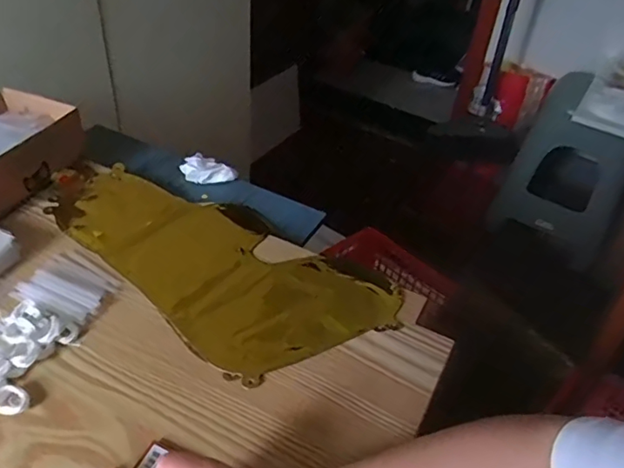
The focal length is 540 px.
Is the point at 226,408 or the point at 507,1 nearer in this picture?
the point at 226,408

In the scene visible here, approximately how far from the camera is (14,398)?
45.2 cm

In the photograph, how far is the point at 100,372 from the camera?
1.603 feet

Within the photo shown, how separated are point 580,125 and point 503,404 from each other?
4.222 ft

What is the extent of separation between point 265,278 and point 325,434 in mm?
188

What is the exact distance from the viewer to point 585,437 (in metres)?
0.363

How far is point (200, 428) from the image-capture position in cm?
45.5

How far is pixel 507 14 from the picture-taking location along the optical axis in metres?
2.231

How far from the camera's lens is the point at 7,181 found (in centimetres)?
62.7

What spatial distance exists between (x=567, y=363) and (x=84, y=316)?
720 mm

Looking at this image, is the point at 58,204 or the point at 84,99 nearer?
the point at 58,204

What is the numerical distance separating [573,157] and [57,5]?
172.5 cm

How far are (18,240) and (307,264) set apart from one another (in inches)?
12.79

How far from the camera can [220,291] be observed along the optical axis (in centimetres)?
57.1

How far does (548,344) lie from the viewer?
2.909 feet

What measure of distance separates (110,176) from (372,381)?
0.442 meters

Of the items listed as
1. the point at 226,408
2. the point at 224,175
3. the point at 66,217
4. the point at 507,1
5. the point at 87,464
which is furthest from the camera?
the point at 507,1

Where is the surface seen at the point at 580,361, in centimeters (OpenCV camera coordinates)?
(42.2, 20.1, 85.7)

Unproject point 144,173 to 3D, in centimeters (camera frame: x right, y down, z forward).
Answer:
(-22.8, -8.2, 73.9)

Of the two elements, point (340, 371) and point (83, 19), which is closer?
point (340, 371)

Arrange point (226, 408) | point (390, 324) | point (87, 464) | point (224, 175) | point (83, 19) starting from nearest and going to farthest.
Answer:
point (87, 464) → point (226, 408) → point (390, 324) → point (224, 175) → point (83, 19)

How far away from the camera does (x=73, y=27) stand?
1.006m

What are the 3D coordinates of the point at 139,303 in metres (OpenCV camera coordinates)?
(-0.177, 0.071, 0.555)
